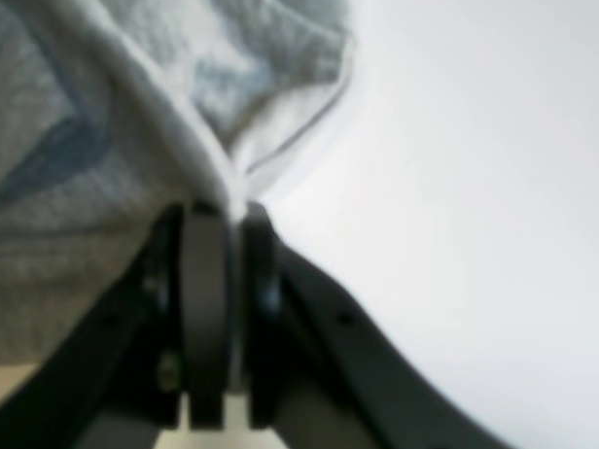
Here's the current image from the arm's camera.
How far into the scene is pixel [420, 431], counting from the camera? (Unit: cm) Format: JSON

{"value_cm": 6.2}

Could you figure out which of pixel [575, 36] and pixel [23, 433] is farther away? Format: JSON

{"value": "pixel [575, 36]"}

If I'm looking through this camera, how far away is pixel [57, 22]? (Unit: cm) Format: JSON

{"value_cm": 12.1}

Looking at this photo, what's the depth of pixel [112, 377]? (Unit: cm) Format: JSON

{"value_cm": 6.8}

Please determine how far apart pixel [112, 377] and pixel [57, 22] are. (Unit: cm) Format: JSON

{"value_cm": 9.1}

